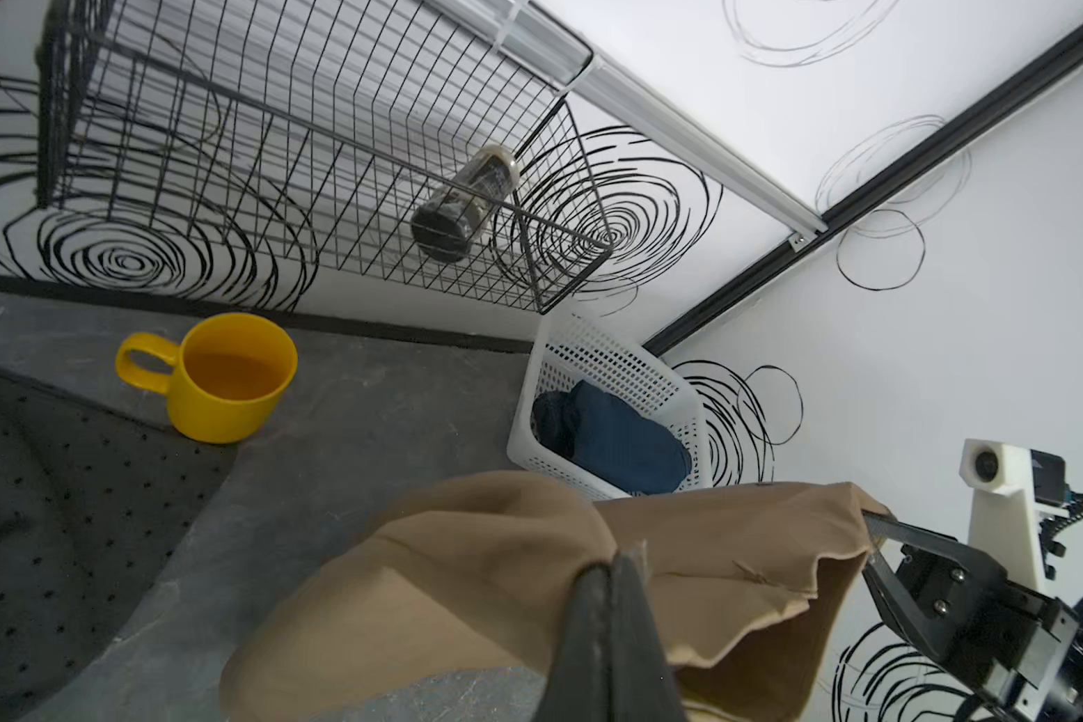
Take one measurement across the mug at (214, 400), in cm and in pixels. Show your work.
Actual span ≈ 10.4 cm
Opposite edges: (198, 324), (224, 442)
Apparent span = √((224 − 198)² + (442 − 324)²) = 121 px
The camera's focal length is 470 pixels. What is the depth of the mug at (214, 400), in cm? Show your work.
Distance = focal length × actual span ÷ apparent span = 470 × 10.4 ÷ 121 = 40.4 cm
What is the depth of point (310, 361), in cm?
52.2
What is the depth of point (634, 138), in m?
0.49
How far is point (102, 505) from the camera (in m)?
0.35
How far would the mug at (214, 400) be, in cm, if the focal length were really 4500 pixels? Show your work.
Distance = focal length × actual span ÷ apparent span = 4500 × 10.4 ÷ 121 = 386.8 cm
